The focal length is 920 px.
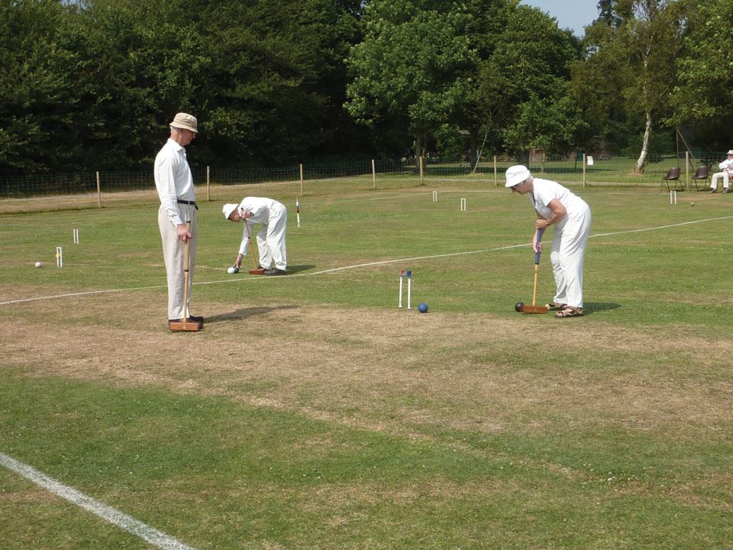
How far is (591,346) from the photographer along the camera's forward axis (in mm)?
10047

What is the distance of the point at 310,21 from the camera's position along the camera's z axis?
71062mm

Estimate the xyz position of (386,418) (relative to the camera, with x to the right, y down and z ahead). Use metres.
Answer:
(0.17, 1.18, 7.49)

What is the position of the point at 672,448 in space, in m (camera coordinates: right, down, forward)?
(2.23, 1.26, 6.68)

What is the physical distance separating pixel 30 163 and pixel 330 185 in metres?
17.5

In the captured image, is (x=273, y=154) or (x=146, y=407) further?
(x=273, y=154)

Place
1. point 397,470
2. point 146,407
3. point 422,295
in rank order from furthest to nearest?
point 422,295 > point 146,407 > point 397,470

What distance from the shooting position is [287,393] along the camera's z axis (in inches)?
327

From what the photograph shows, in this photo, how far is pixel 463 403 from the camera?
7.90 meters

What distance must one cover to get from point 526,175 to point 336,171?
5740 centimetres

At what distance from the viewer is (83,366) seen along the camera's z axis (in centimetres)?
952

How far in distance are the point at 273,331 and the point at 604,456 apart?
5.46 m

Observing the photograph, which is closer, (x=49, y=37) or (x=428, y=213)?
(x=428, y=213)

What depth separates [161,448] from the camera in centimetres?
685

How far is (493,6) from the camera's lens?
7006 centimetres

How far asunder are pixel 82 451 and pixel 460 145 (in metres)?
64.7

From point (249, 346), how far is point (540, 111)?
196ft

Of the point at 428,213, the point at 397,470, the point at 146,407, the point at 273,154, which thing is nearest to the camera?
the point at 397,470

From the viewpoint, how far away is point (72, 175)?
174ft

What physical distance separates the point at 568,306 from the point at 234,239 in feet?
48.0

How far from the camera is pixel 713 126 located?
197 ft

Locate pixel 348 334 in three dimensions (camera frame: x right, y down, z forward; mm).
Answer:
(-214, 706, 10945)

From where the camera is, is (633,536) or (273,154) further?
(273,154)
